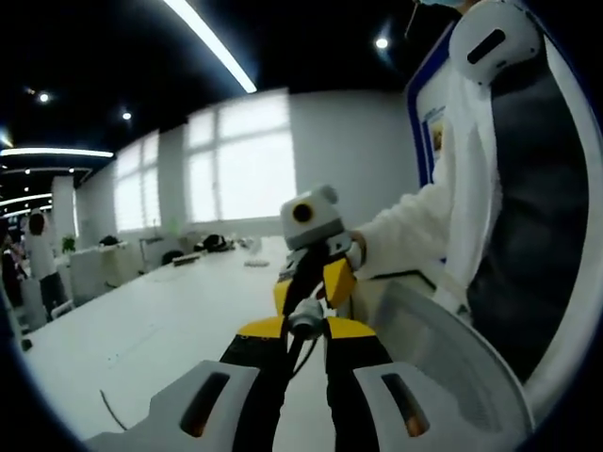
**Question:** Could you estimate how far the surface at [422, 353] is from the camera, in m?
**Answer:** About 0.196 meters

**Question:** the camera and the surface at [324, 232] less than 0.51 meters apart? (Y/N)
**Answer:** Y

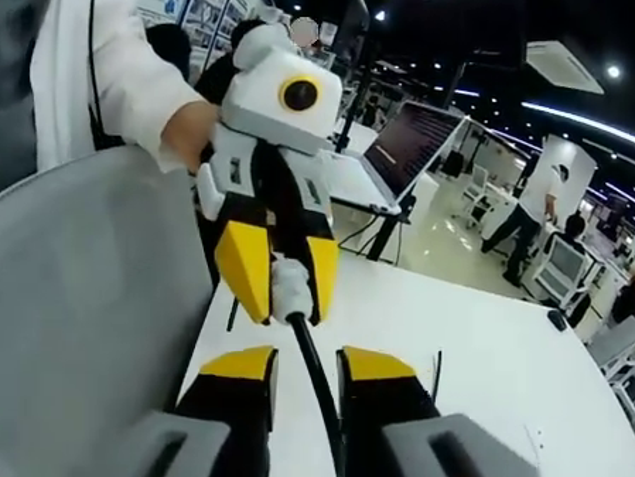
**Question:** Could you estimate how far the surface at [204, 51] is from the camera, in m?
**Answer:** About 2.483 meters

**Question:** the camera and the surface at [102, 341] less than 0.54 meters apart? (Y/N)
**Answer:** Y

